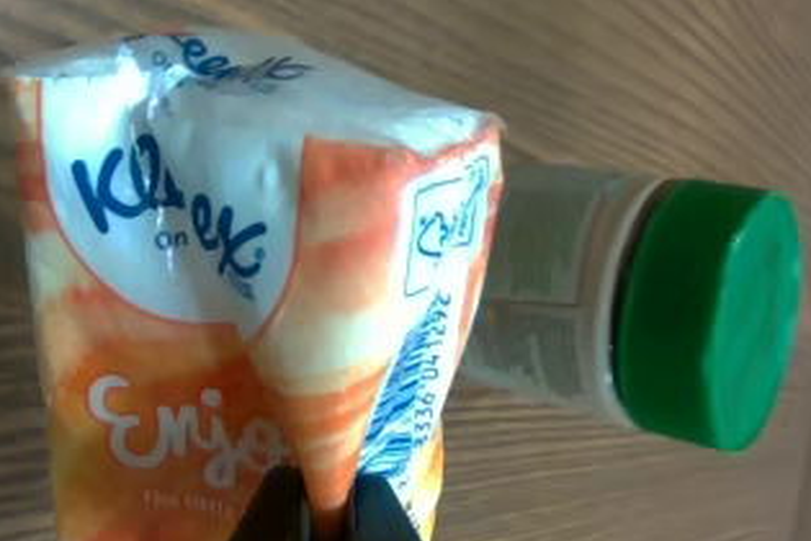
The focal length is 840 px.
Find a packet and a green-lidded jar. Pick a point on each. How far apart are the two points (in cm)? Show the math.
Packet: pixel (261, 194), depth ≈ 8.1 cm
Green-lidded jar: pixel (644, 264), depth ≈ 19.5 cm
Difference across the image ≈ 8.1 cm
Depth difference = 19.5 − 8.1 = 11.4 cm
Distance = √(difference across the image² + depth difference²) = √(8.1² + 11.4²) = 14.0 cm
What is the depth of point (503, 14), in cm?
25.8
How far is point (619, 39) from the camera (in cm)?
31.6
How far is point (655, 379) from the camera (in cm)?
19.4
